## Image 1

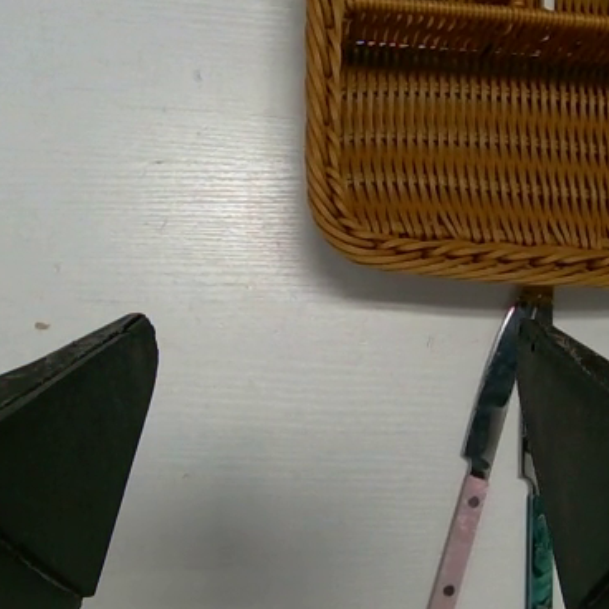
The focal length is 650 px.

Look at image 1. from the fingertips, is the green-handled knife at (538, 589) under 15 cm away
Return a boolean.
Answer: False
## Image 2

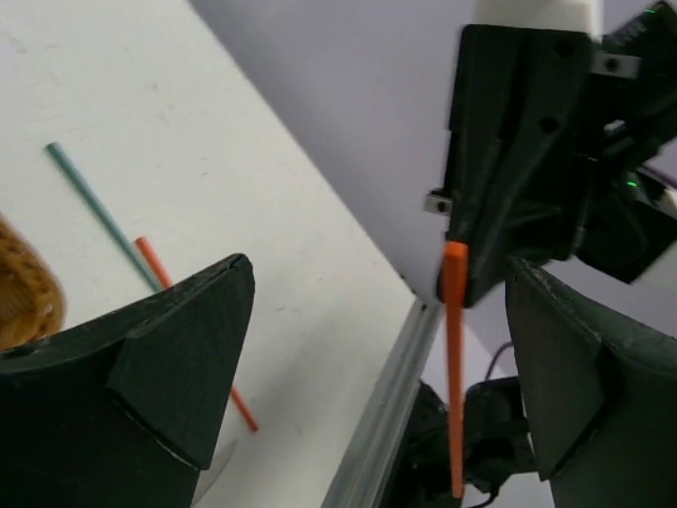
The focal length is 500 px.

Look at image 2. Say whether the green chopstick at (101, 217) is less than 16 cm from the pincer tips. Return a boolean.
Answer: False
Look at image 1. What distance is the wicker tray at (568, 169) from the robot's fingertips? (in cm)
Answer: 26 cm in a straight line.
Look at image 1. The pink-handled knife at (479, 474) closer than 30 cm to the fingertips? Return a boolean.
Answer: True
